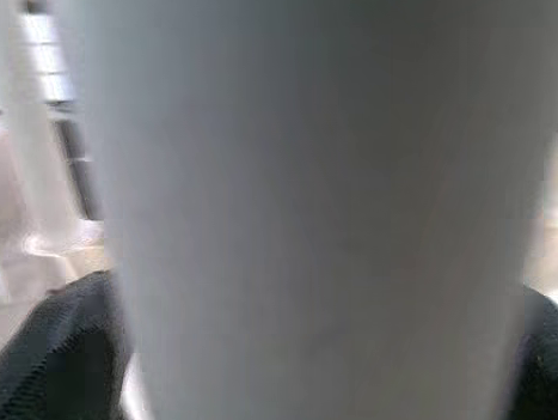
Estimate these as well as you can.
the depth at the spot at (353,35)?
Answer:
Looks like 1.7 inches.
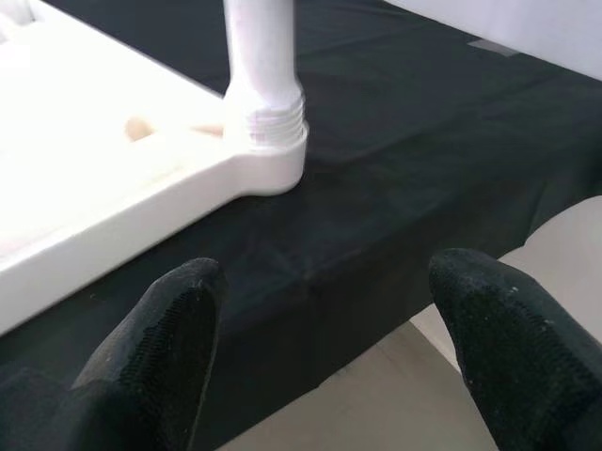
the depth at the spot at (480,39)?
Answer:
Looks like 19.0 inches.
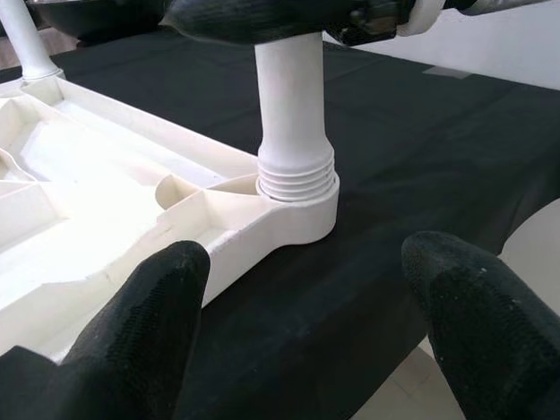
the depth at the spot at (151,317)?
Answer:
Looks like 2.7 inches.
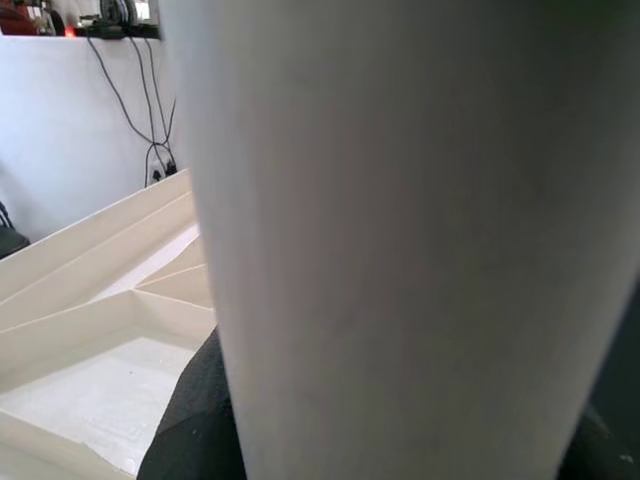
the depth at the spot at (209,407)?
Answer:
Looks like 2.5 inches.
